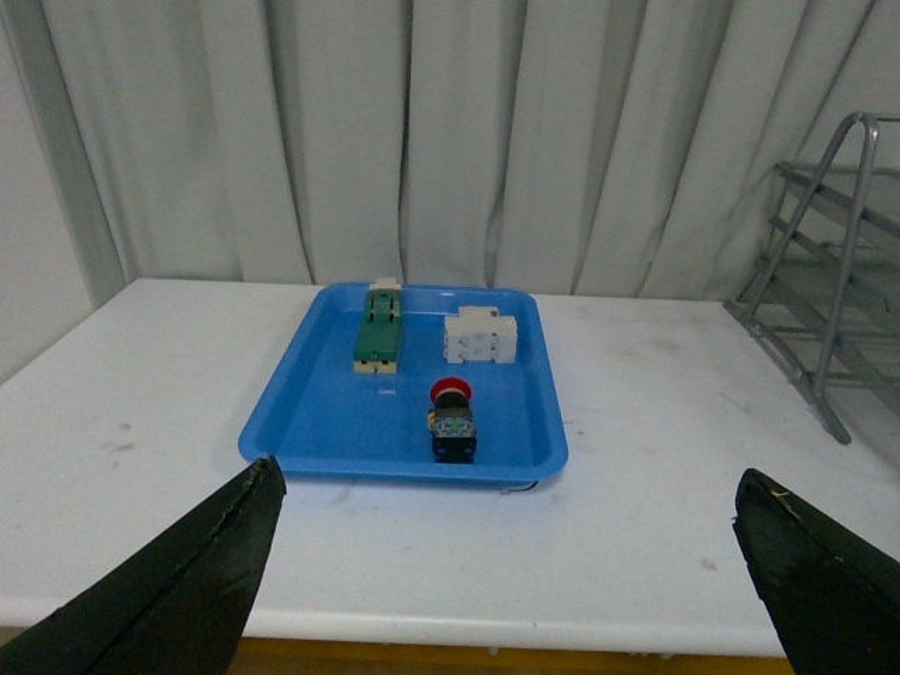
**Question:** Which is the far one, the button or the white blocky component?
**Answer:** the white blocky component

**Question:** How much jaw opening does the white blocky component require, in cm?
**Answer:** around 7.5 centimetres

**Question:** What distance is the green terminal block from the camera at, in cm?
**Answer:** around 60.4 centimetres

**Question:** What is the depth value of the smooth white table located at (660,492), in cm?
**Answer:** around 45.5 centimetres

